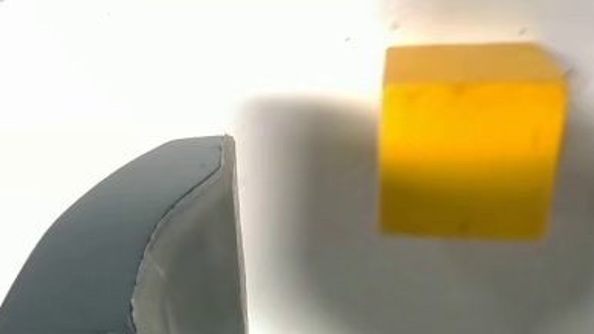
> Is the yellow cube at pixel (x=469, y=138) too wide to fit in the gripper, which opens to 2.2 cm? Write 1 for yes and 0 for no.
1
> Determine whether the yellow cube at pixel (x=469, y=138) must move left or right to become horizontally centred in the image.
left
